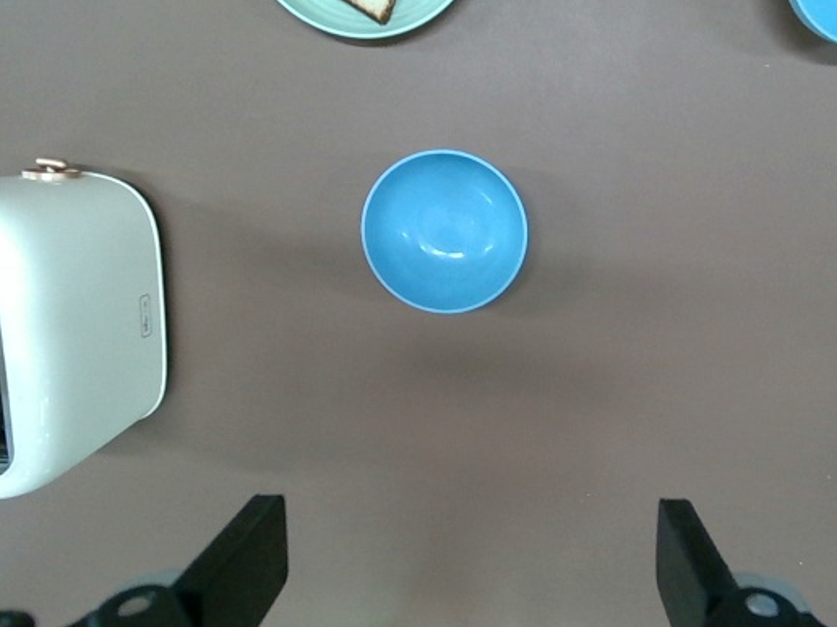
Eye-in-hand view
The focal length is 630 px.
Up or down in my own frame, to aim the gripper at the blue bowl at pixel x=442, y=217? Up
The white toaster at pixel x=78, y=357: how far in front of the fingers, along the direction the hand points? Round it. 30 cm
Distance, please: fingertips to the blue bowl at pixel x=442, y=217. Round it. 41 cm
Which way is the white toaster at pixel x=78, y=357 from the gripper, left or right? Left
